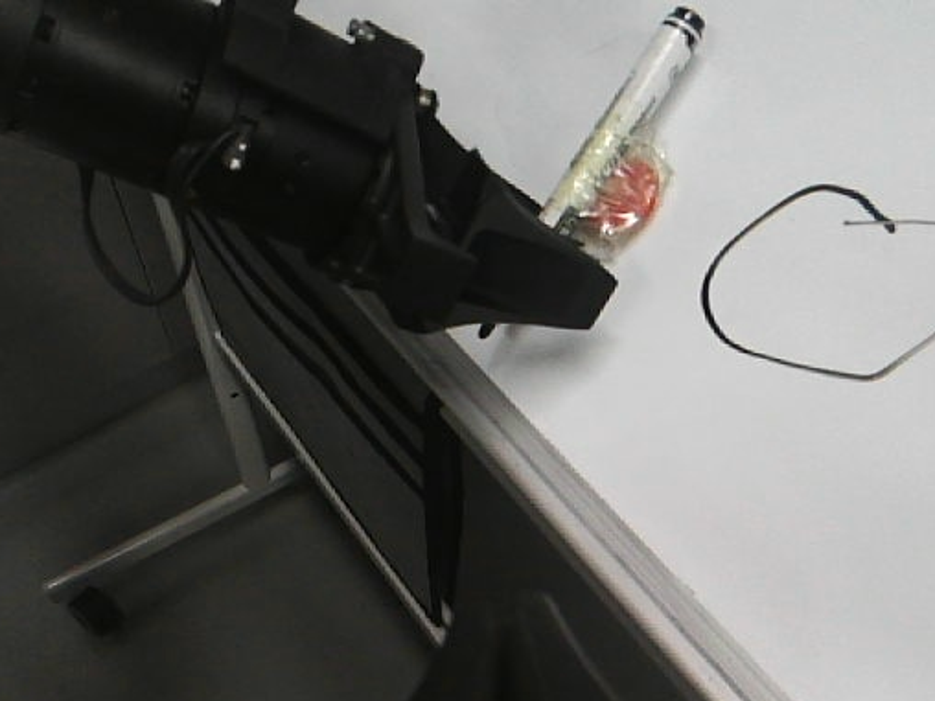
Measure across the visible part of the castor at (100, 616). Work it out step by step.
Physical size ≈ 7.2 cm
Opposite edges: (76, 592), (115, 631)
Apparent size = sqrt((115 - 76)^2 + (631 - 592)^2) = 55 px
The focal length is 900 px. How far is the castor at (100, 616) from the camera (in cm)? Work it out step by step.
Depth = focal length * physical size / apparent size = 900 * 7.2 / 55 = 117.8 cm
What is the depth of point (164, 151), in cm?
24.0
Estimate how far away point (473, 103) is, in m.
0.386
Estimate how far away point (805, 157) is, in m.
0.312
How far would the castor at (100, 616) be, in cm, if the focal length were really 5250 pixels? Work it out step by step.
Depth = focal length * physical size / apparent size = 5250 * 7.2 / 55 = 687.3 cm
